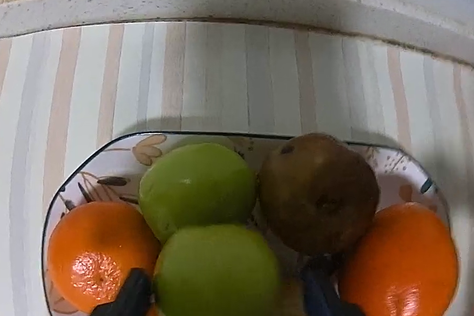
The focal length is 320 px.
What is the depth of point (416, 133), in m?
0.226
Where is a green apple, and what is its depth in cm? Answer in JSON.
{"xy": [218, 276], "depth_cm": 10.2}
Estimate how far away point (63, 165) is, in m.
0.196
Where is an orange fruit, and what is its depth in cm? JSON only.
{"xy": [401, 272], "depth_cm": 13.7}
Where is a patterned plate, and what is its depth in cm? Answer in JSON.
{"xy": [110, 175], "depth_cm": 18.2}
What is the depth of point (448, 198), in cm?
22.5
